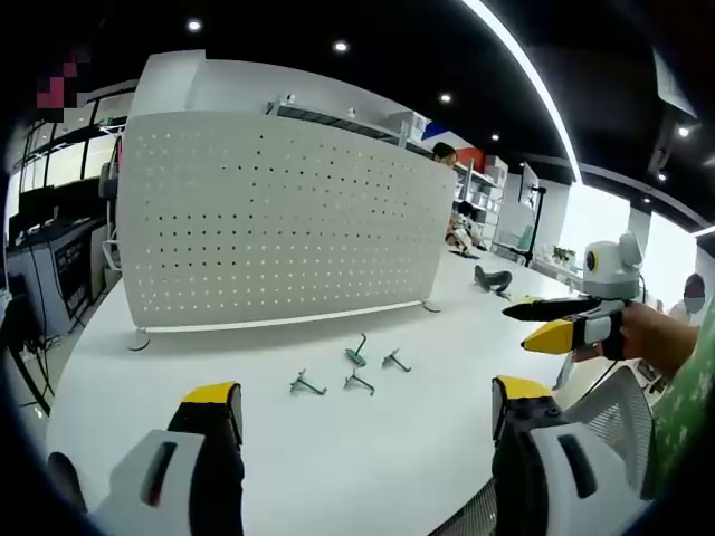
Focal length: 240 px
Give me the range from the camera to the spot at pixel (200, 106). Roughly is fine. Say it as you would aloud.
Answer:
sixty-three inches
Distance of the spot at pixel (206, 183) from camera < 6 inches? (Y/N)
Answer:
N
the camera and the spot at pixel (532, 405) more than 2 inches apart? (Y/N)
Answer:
Y
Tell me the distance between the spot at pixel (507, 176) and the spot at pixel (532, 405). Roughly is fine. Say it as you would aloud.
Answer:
two hundred fifty-three inches
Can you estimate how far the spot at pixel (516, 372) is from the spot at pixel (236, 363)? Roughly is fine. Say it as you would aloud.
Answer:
twenty inches
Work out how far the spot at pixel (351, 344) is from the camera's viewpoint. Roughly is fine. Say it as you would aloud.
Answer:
sixteen inches
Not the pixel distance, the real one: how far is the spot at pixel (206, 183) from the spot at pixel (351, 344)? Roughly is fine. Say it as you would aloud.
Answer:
fifteen inches
